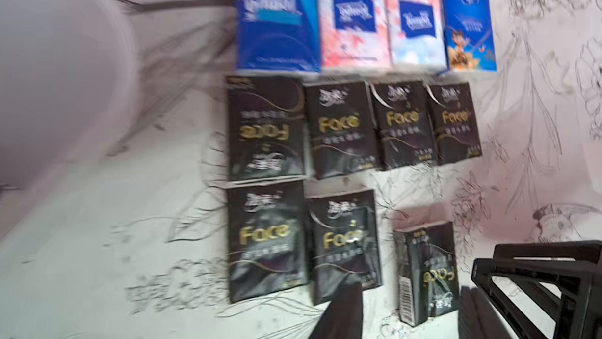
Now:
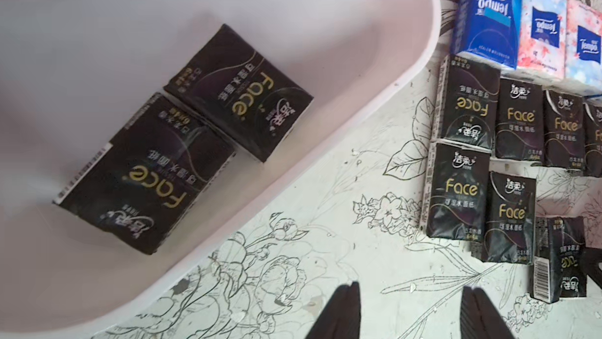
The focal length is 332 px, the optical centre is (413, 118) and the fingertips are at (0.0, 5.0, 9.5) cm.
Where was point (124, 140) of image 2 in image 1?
out of view
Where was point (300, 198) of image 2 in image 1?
[40, 310]
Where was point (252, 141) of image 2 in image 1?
out of view
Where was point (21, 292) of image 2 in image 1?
out of view
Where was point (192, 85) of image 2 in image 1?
out of view
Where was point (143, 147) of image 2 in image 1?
out of view
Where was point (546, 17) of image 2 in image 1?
[353, 0]
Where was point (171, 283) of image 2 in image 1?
out of view
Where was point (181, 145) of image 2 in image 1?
out of view
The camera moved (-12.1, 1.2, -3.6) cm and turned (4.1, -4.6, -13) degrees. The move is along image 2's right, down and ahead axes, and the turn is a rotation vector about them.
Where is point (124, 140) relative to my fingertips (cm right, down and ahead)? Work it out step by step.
Match in image 1: out of view, so can't triangulate
Depth ≈ 16.1 cm
Right of the camera = (x - centre x) * depth / focal length = (124 - 413) * 16.1 / 332 = -14.0 cm
Down from the camera = (y - centre y) * depth / focal length = (140 - 118) * 16.1 / 332 = 1.1 cm
Offset = (right, down, depth) - fingertips = (-14.0, 1.1, 16.1) - (0.0, 5.0, 9.5) = (-14.0, -3.9, 6.6) cm
If I closed now, would that point be between the fingertips? no
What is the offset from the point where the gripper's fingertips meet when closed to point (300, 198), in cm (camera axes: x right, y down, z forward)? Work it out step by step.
Match in image 1: (40, 310)
Lens distortion: small
With the camera's turn undone = (40, 310) rotated by (-4.1, 4.6, 13) degrees = (51, 241)
Parallax in x = 51 - 300 = -249 px
Pixels from centre = 51 - 413 = -362 px
Depth = (focal length * move right - pixels from centre * move ahead) / parallax = (332 * (-12.1) - (-362) * (-3.6)) / (-249) = (-4017.2 - 1303.2) / (-249) = -5320.4 / (-249) = 21.4 cm
Right of the camera ≈ -7.3 cm
Down from the camera ≈ 4.9 cm
Offset = (right, down, depth) - fingertips = (-7.3, 4.9, 21.4) - (0.0, 5.0, 9.5) = (-7.3, -0.1, 11.9) cm
If I closed now, would that point be between the fingertips? no
